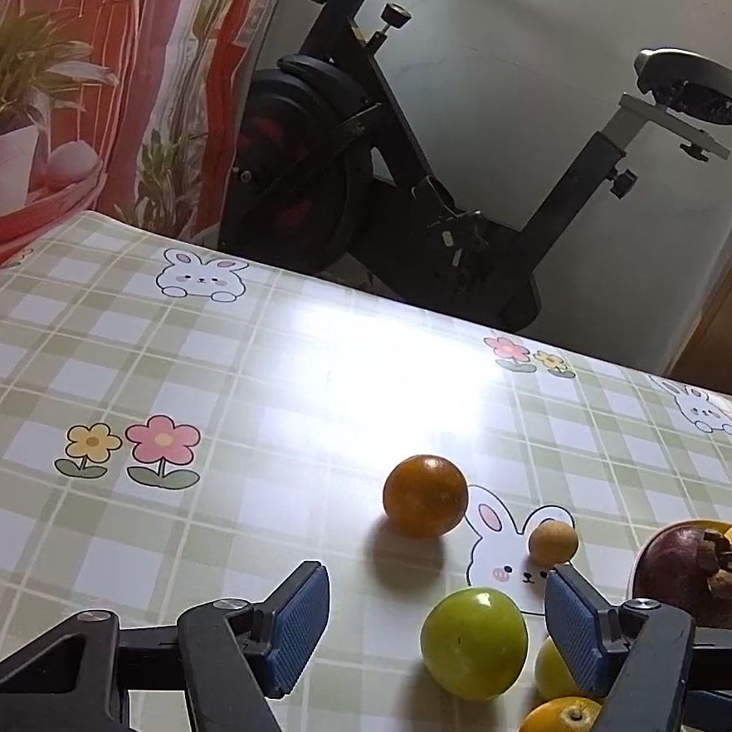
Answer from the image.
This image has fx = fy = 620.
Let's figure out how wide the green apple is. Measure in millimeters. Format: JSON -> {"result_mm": 45}
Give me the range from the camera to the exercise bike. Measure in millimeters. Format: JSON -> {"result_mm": 1048}
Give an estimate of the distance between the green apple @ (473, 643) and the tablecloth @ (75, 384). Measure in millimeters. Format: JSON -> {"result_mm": 264}
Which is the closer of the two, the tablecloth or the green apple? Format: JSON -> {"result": "green apple"}
